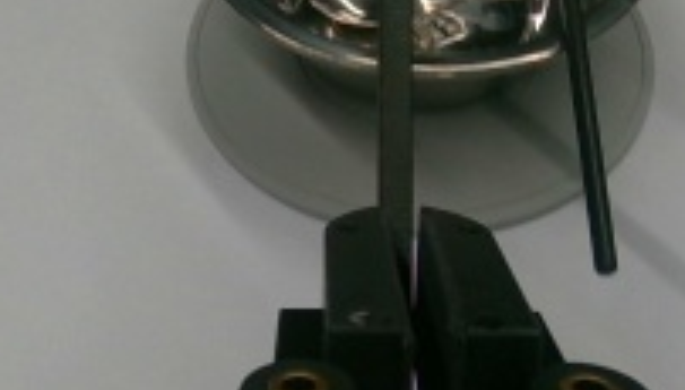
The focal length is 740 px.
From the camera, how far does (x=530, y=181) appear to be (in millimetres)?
225

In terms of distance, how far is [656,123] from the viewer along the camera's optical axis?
24.3 cm

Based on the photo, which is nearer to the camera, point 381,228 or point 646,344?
point 381,228

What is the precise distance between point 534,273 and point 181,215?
10.6 cm

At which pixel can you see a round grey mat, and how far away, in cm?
[245,127], 23.8 cm

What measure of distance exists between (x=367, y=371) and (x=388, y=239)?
0.02 m

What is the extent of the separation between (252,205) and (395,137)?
4.60 inches

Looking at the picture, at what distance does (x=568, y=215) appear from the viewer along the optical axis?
0.22 meters

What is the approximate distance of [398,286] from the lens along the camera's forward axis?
85 millimetres

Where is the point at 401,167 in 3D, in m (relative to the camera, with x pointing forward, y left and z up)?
(0.114, -0.009, 0.004)

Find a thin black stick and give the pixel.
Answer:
[391,11]

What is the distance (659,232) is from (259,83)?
0.13 meters

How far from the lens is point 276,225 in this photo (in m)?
0.22

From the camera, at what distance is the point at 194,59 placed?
0.26 m

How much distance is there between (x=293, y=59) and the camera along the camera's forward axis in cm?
25.4

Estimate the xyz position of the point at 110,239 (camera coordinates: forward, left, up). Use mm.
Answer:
(220, 70, -13)

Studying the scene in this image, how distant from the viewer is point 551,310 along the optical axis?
205 mm

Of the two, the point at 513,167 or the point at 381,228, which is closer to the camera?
the point at 381,228

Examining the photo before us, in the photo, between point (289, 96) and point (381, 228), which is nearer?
point (381, 228)
